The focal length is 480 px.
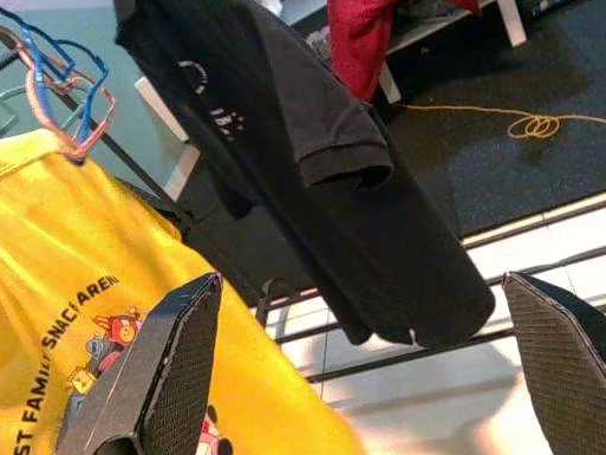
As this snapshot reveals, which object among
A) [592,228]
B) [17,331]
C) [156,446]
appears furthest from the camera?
[592,228]

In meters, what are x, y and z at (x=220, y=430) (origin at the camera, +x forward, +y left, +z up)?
(0.497, 0.084, -0.207)

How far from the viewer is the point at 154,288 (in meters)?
0.48

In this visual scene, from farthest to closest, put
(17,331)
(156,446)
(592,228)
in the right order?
1. (592,228)
2. (17,331)
3. (156,446)

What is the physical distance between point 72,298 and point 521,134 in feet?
3.99

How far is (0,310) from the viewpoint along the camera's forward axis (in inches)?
15.00

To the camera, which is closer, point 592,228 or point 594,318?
point 594,318

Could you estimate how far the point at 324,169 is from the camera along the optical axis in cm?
41.6

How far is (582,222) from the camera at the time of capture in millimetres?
993

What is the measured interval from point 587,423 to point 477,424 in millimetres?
876

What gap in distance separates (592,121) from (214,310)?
4.343 ft

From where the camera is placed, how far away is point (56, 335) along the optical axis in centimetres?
40.9

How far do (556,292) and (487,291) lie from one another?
636 mm

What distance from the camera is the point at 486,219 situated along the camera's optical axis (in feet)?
3.77

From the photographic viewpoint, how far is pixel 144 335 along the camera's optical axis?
0.09 metres

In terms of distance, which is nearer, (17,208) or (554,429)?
(554,429)

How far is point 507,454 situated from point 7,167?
823 mm

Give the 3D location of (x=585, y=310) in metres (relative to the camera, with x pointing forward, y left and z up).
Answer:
(0.089, -0.053, -0.016)

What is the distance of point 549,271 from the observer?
95.7 cm

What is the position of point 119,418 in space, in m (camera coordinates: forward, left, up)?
(0.073, 0.027, -0.028)

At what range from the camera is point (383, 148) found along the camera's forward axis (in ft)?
1.40

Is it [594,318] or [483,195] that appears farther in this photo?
[483,195]

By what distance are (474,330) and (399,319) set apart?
0.11 m
